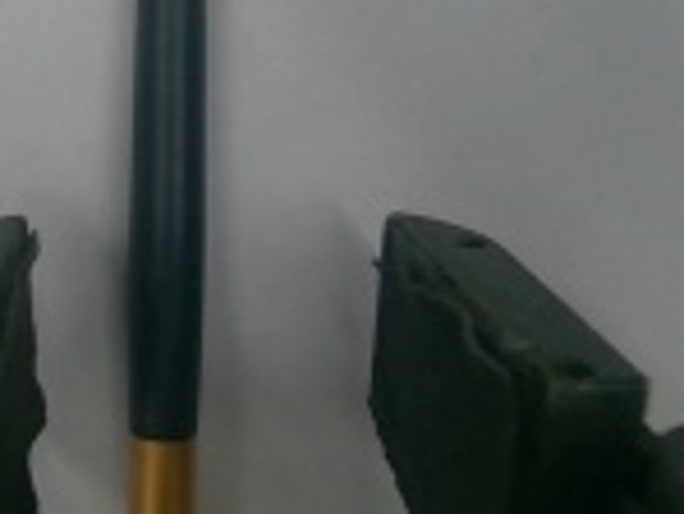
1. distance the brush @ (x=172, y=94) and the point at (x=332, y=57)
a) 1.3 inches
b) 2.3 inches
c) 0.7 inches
c)
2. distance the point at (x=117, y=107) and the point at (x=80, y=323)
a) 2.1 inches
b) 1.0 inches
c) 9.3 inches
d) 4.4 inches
b)
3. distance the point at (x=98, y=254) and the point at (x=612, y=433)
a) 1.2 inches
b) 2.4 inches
b)
